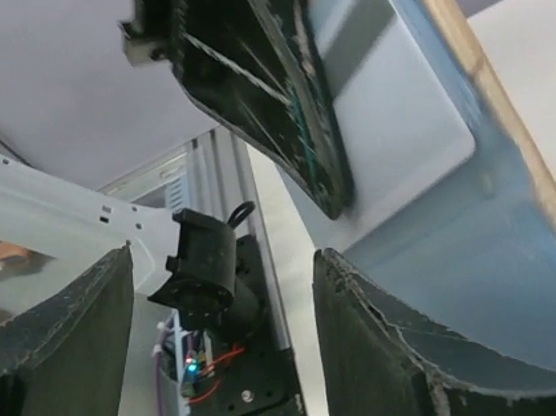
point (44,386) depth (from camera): 3 inches
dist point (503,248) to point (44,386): 4 inches
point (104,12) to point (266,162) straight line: 10 inches
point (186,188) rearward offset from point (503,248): 25 inches
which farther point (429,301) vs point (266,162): point (266,162)
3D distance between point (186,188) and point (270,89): 23 inches
